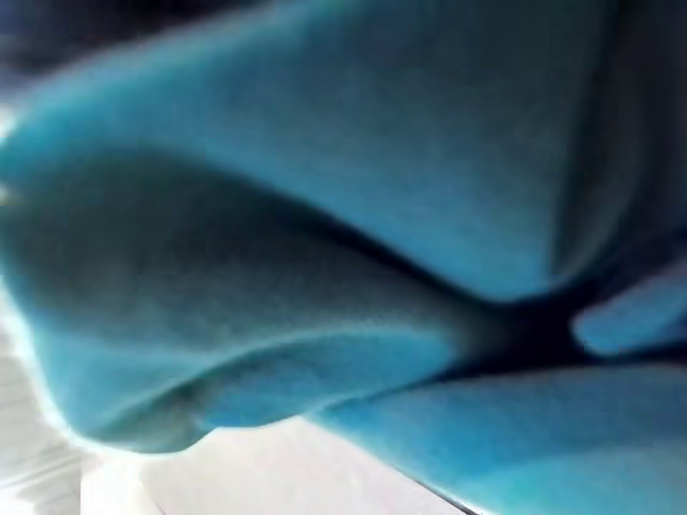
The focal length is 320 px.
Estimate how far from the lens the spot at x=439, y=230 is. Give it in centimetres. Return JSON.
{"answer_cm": 5}
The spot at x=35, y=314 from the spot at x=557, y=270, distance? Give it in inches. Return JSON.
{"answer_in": 3}
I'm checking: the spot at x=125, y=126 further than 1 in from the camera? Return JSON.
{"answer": true}
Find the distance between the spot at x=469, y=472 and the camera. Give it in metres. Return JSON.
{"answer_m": 0.06}
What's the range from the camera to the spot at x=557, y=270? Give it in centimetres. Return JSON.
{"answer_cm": 5}
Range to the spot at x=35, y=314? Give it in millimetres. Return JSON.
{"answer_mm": 49}
